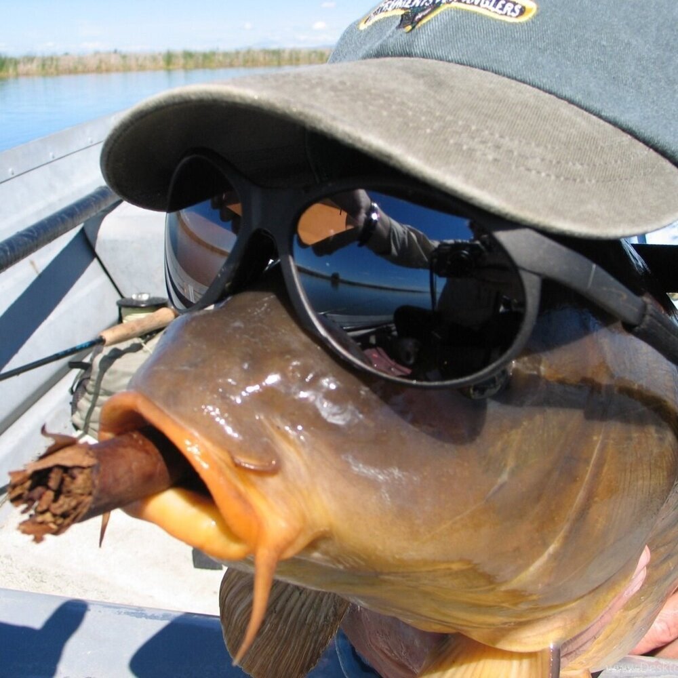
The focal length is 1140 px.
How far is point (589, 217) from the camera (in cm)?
26.5
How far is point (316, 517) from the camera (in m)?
0.28
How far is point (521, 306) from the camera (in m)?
0.27
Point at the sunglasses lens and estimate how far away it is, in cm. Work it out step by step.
Position in the image: (407, 285)
Opposite edges: (297, 228), (512, 342)
Size in the image = sqrt((512 - 297)**2 + (342 - 228)**2) = 243 px
Real size ~ 6.1 cm
Depth = focal length * real size / size in the image = 1140 * 6.1 / 243 = 28.6 cm
